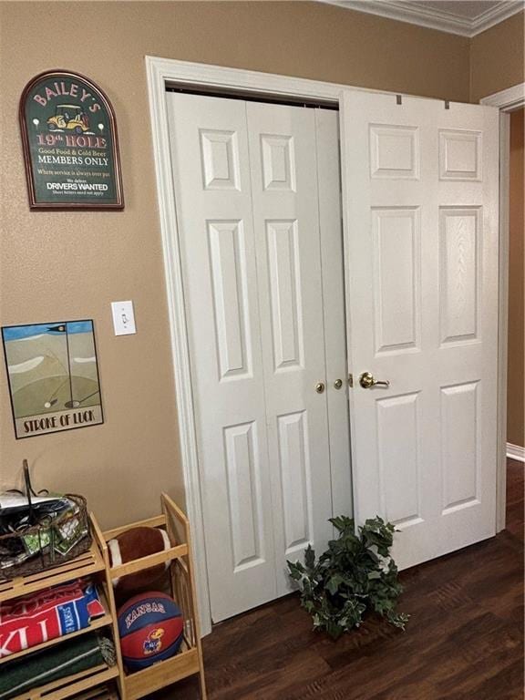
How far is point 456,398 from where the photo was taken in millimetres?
2365

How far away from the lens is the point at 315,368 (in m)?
2.15

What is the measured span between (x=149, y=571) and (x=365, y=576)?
34.3 inches

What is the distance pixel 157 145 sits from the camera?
5.67 ft

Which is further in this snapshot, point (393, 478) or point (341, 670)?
point (393, 478)

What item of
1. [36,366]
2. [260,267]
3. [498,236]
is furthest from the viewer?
[498,236]

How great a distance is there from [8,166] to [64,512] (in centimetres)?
106

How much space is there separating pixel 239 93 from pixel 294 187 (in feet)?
1.31

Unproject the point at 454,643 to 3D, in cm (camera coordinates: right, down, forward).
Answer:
(71, 109, 187)

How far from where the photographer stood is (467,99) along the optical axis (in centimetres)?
240

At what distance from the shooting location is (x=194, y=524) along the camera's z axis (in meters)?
1.94

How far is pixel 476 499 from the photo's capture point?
97.6 inches

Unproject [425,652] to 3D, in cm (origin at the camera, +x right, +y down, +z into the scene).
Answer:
(60, 111, 184)

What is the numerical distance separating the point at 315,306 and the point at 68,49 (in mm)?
1249

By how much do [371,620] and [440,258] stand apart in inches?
60.9

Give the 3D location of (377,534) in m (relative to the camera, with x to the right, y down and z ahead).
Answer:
(0.48, 0.77, 2.10)

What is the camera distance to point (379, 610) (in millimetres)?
1954

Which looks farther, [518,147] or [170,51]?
[518,147]

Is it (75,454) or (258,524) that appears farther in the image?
(258,524)

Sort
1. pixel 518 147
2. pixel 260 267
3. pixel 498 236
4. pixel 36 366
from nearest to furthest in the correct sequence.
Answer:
1. pixel 36 366
2. pixel 260 267
3. pixel 498 236
4. pixel 518 147

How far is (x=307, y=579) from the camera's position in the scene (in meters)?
2.07

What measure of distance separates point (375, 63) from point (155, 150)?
1.06m

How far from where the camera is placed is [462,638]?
1.90m
